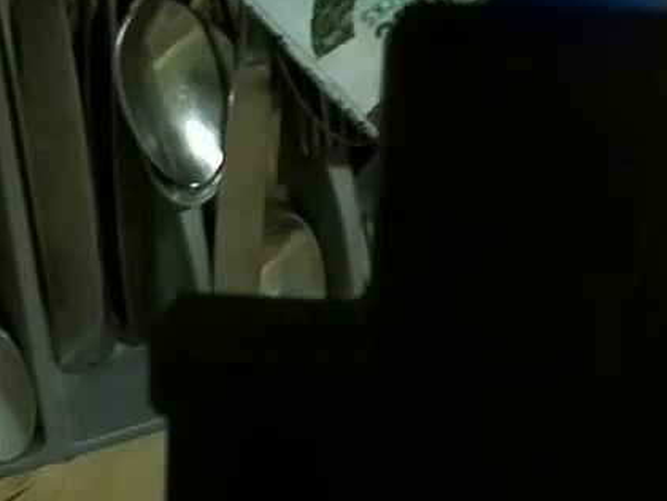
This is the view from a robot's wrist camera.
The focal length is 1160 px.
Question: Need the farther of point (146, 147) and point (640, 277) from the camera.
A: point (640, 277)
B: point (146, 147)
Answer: B: point (146, 147)

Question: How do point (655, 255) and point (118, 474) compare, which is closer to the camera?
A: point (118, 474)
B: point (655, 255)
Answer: B: point (655, 255)

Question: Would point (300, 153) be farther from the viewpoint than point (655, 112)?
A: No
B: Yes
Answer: B: Yes

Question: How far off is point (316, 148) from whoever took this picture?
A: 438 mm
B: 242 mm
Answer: A: 438 mm

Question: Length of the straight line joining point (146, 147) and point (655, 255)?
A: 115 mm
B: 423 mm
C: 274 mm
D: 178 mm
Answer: C: 274 mm

